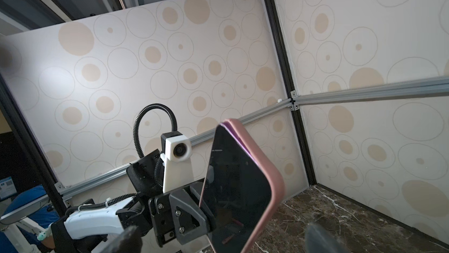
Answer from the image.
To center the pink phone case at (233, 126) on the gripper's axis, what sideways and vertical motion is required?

0.01 meters right, 0.03 meters up

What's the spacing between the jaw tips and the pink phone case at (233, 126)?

approximately 0.07 meters

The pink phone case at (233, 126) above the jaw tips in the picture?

yes

